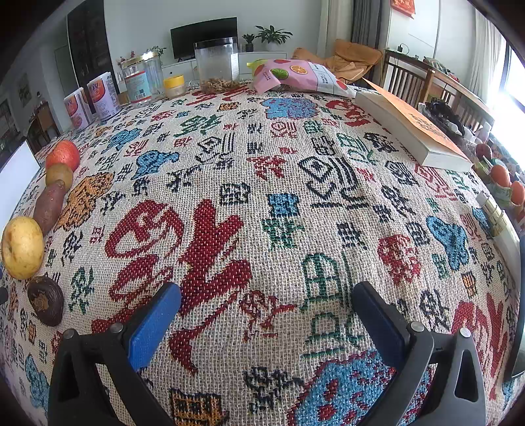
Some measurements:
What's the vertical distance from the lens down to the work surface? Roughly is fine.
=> 4 in
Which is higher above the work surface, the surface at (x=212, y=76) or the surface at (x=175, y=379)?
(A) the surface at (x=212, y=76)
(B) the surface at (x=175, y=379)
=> (A)
